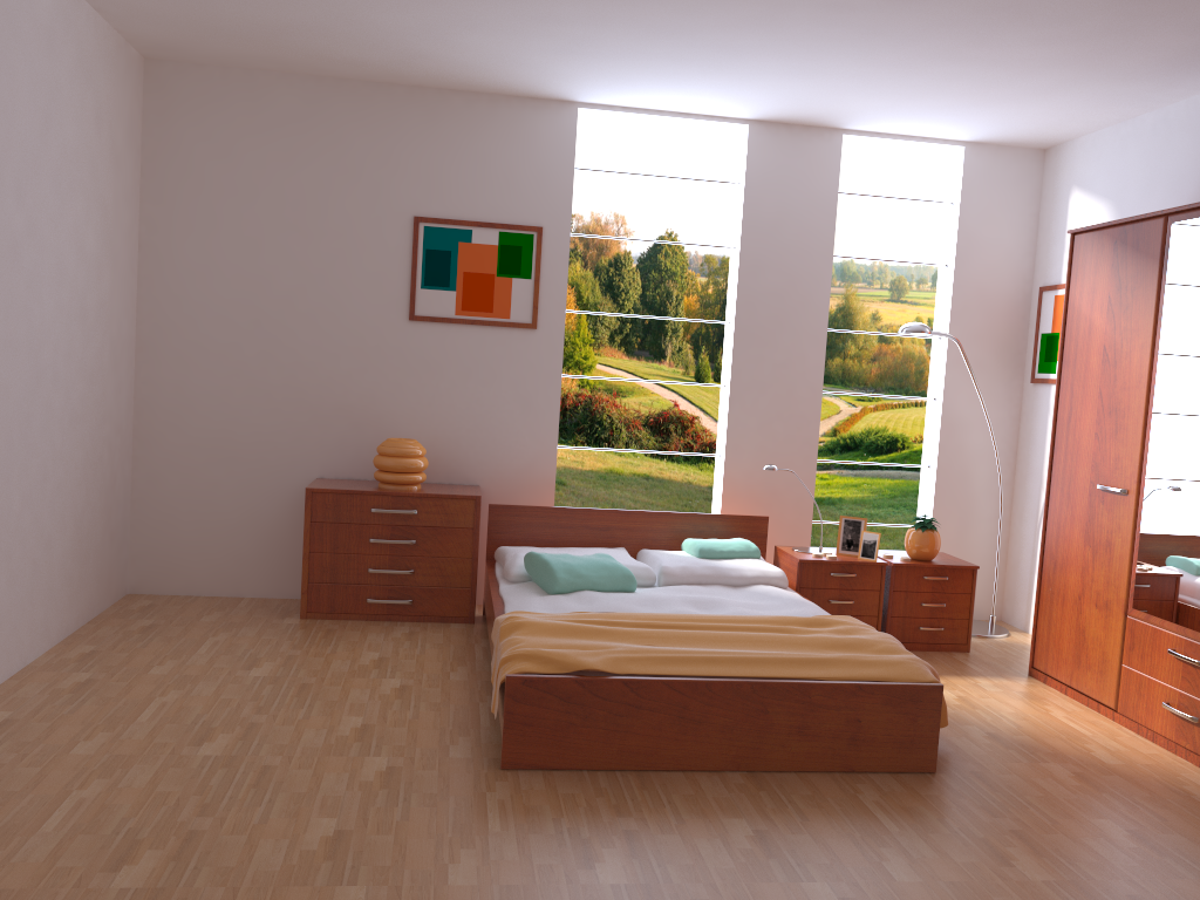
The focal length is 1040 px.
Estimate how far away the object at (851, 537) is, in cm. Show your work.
Edges: (853, 516), (849, 556)
True size ≈ 19.6 cm
Size in the image = √((853 − 849)² + (556 − 516)²) = 40 px
Distance = focal length × true size ÷ size in the image = 1040 × 19.6 ÷ 40 = 509.6 cm
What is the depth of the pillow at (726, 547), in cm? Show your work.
Edges: (681, 549), (759, 549)
True size ≈ 37.7 cm
Size in the image = 759 − 681 = 78 px
Distance = focal length × true size ÷ size in the image = 1040 × 37.7 ÷ 78 = 502.7 cm
